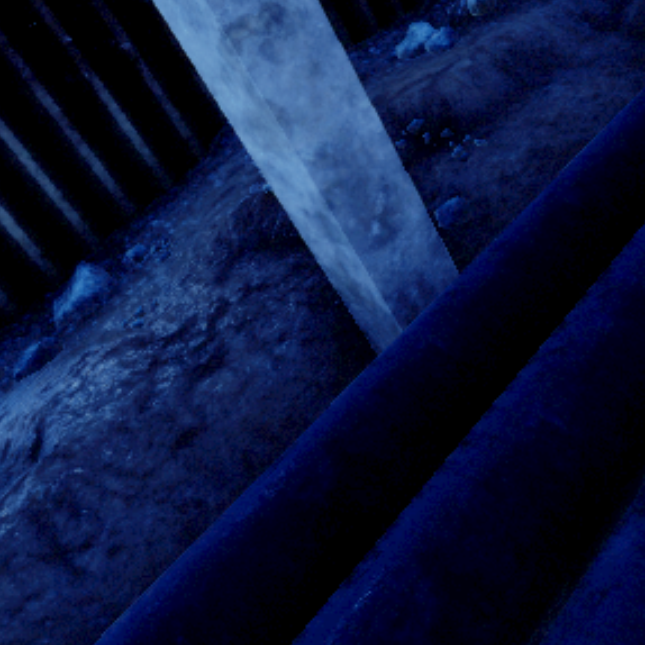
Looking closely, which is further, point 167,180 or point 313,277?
point 167,180

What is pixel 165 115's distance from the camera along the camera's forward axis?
27.0 ft

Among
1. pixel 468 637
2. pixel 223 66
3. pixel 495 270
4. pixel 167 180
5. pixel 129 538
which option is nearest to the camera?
pixel 468 637

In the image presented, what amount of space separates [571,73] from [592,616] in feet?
19.9

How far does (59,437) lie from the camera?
5.81 m

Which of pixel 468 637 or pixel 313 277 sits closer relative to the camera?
pixel 468 637

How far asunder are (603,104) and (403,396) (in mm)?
4403

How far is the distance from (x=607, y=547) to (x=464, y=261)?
3569mm

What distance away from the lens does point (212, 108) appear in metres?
8.46

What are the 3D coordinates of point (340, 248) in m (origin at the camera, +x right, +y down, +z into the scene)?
(0.14, -0.49, 4.62)

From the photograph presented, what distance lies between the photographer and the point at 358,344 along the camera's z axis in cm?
554

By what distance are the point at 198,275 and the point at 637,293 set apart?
439 cm

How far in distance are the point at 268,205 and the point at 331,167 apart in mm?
2453

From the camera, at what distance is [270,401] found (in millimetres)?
5517

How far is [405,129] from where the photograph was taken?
7.00 metres

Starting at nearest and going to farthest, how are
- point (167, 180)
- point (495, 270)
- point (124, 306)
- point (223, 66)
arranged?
point (495, 270) → point (223, 66) → point (124, 306) → point (167, 180)

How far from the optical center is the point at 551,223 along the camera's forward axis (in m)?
3.77

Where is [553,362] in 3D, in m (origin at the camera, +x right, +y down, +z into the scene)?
(0.97, 0.16, 2.91)

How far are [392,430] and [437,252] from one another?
1.87 meters

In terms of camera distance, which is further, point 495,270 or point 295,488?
point 495,270

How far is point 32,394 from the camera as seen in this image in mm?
6433

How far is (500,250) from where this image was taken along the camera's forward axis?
12.4 feet

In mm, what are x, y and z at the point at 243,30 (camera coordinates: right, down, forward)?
(-403, -1574, 3835)
